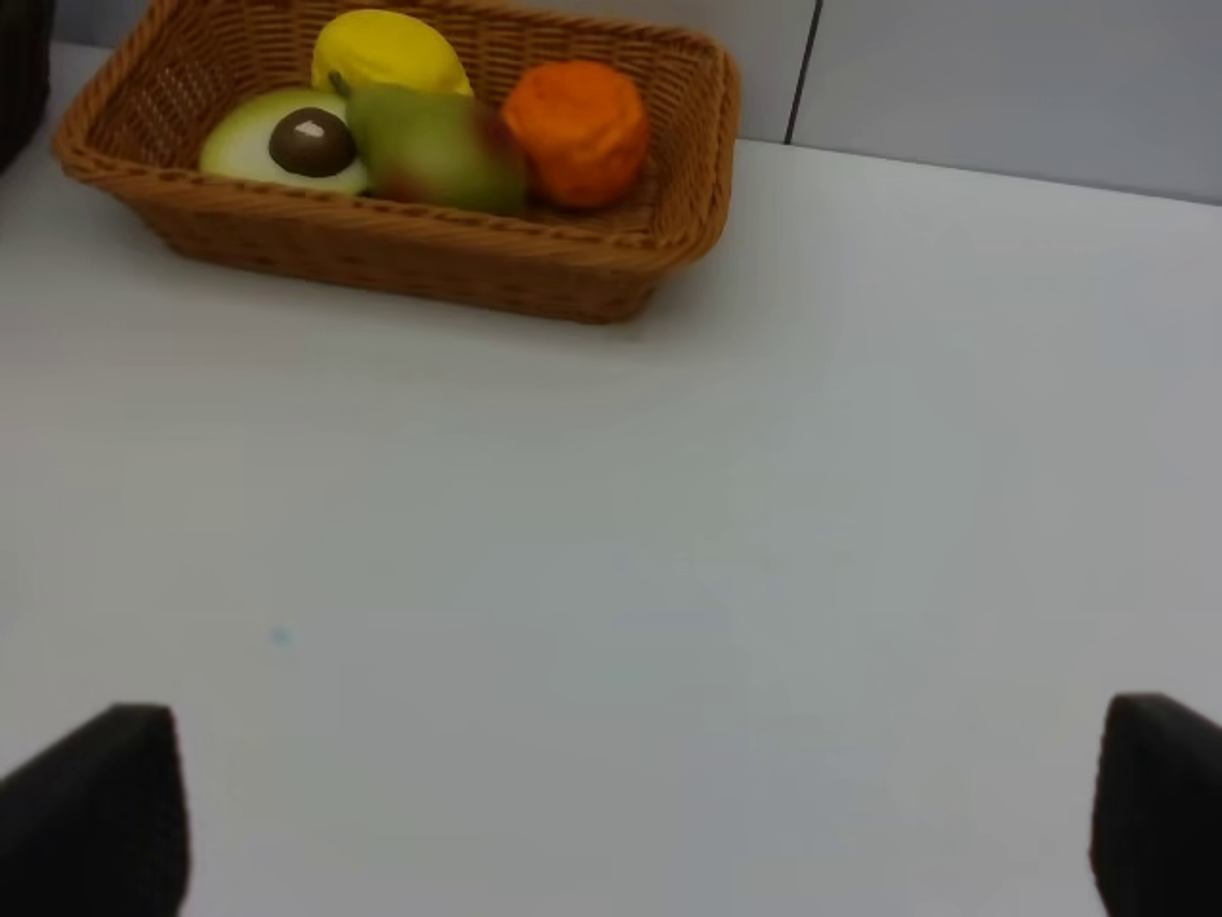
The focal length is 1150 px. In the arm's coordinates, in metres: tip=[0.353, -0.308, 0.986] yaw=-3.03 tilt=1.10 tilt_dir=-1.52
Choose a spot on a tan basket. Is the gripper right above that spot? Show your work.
Tan basket: pixel (401, 262)
Going straight down, the gripper lands: below the picture
Gap right in the picture ≈ -0.071 m
Gap up in the picture ≈ 0.354 m
Picture right, in the arm's axes = (cos(yaw), sin(yaw)) = (cos(-3.03), sin(-3.03)) = (-0.994, -0.111)
Picture up, in the arm's axes = (-sin(yaw), cos(yaw)) = (0.111, -0.994)
Move = gap right * picture right + gap up * picture up = -0.071 * (-0.994, -0.111) + 0.354 * (0.111, -0.994) = (0.110, -0.344) m
Target = tip + move = (0.353, -0.308) + (0.110, -0.344) = (0.463, -0.652) m
Distance to move = sqrt(0.110^2 + (-0.344)^2) = 0.361 m
Lined up (within 0.02 m)? 0.361 >= 0.02, so no
